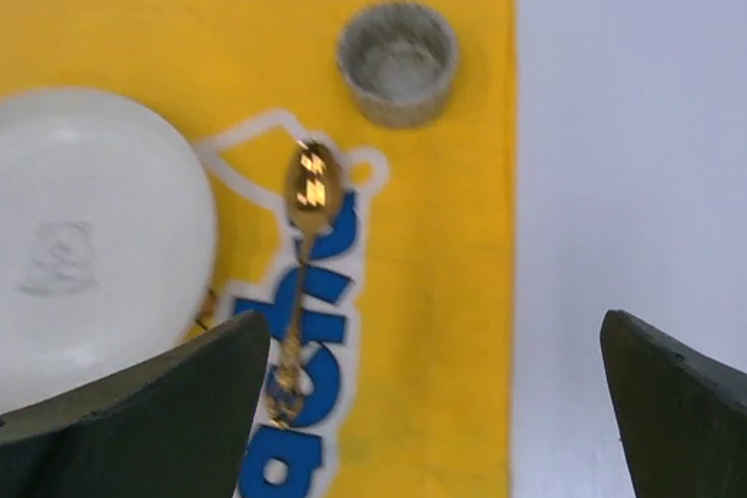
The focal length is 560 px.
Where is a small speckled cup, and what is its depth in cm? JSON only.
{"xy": [398, 52], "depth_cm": 36.5}
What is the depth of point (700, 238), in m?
0.340
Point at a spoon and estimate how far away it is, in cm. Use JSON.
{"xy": [312, 191], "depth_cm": 32.6}
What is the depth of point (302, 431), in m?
0.304
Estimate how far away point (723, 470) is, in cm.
8.8
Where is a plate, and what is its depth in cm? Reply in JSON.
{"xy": [102, 208], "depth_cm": 33.6}
